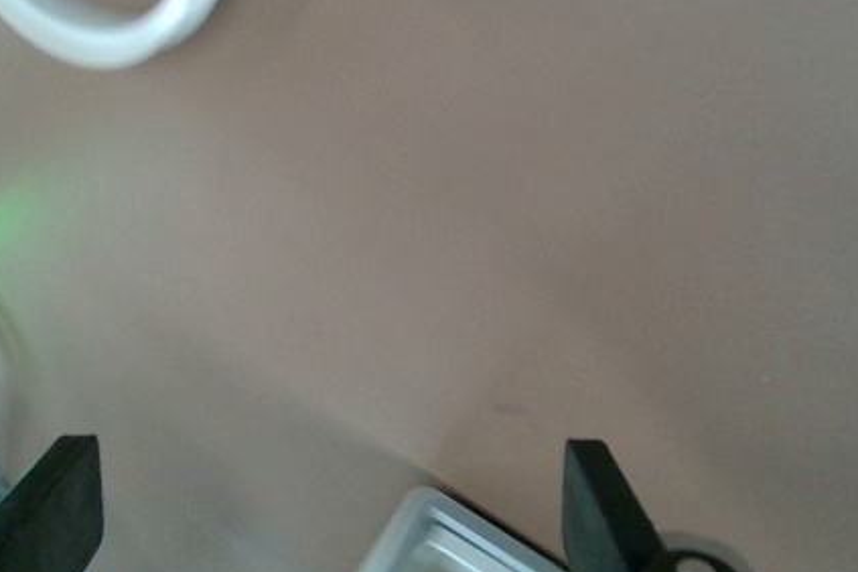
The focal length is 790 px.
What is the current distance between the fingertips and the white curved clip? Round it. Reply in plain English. The Euclidean distance from the gripper fingertips to the white curved clip is 0.29 metres.
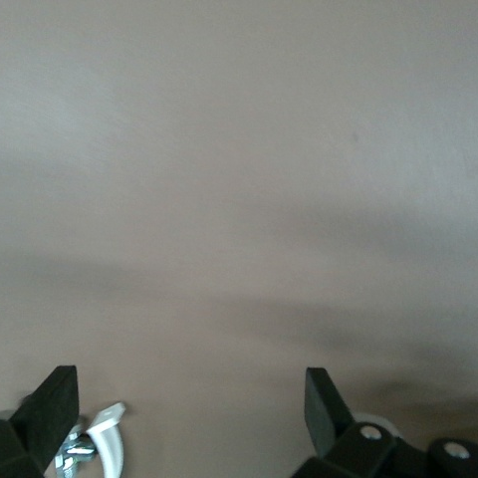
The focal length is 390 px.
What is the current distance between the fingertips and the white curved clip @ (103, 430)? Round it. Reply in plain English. The Euclidean distance from the gripper fingertips to the white curved clip @ (103, 430) is 0.21 metres.
